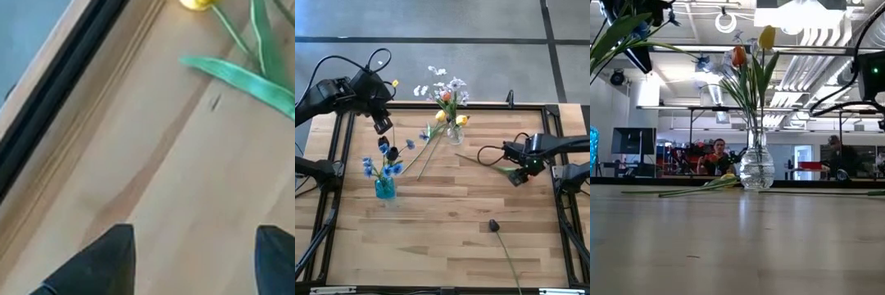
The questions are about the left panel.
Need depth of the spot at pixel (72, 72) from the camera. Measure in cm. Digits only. 39.6
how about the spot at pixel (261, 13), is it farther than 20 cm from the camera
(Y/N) Y
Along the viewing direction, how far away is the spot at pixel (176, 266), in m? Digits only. 0.351
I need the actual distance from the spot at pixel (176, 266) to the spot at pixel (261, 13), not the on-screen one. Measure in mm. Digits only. 203
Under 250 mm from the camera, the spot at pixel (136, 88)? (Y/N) N
